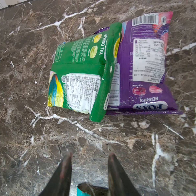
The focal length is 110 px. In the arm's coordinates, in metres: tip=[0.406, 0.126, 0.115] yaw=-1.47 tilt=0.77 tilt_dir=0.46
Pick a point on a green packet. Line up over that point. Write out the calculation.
Green packet: pixel (80, 73)
Spot straight below the gripper: (107, 142)
Offset right in the picture ≈ -0.028 m
Offset up in the picture ≈ 0.099 m
Picture right, in the arm's axes = (cos(yaw), sin(yaw)) = (cos(-1.47), sin(-1.47)) = (0.101, -0.995)
Picture up, in the arm's axes = (-sin(yaw), cos(yaw)) = (0.995, 0.101)
Move = offset right × picture right + offset up × picture up = -0.028 × (0.101, -0.995) + 0.099 × (0.995, 0.101) = (0.096, 0.038) m
New position = tip + move = (0.406, 0.126) + (0.096, 0.038) = (0.502, 0.164) m
Length of the move = √(0.096² + 0.038²) = 0.103 m
Lined up to begin with (within 0.02 m)? 0.103 ≥ 0.02, so no
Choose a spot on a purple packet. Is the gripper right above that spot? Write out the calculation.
Purple packet: pixel (144, 64)
Spot straight below the gripper: (107, 142)
Offset right in the picture ≈ 0.064 m
Offset up in the picture ≈ 0.104 m
Picture right, in the arm's axes = (cos(yaw), sin(yaw)) = (cos(-1.47), sin(-1.47)) = (0.101, -0.995)
Picture up, in the arm's axes = (-sin(yaw), cos(yaw)) = (0.995, 0.101)
Move = offset right × picture right + offset up × picture up = 0.064 × (0.101, -0.995) + 0.104 × (0.995, 0.101) = (0.110, -0.053) m
New position = tip + move = (0.406, 0.126) + (0.110, -0.053) = (0.516, 0.073) m
Length of the move = √(0.110² + (-0.053)²) = 0.122 m
Lined up (within 0.02 m)? 0.122 ≥ 0.02, so no
